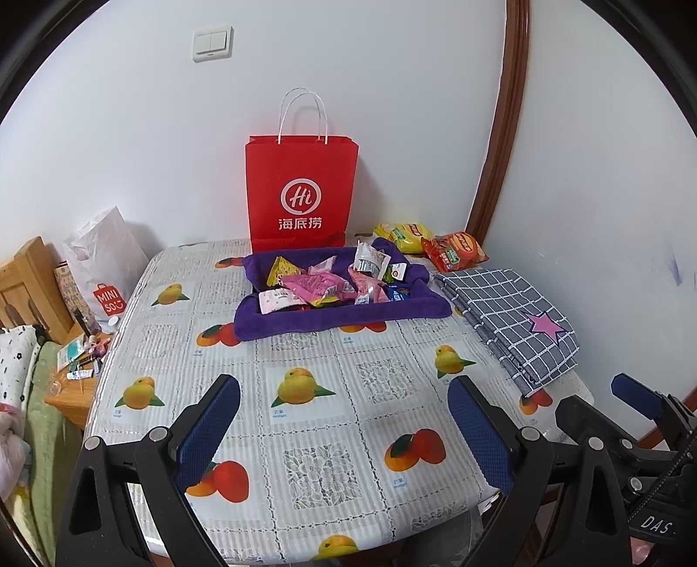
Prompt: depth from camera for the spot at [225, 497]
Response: 21.8 centimeters

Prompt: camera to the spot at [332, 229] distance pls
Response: 60.3 centimeters

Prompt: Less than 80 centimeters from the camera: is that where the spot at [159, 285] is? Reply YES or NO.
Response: YES

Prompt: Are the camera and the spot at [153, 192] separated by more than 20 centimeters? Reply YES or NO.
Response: YES

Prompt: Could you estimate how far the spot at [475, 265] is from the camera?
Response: 69.4 centimeters

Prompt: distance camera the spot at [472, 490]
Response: 24.4 centimeters

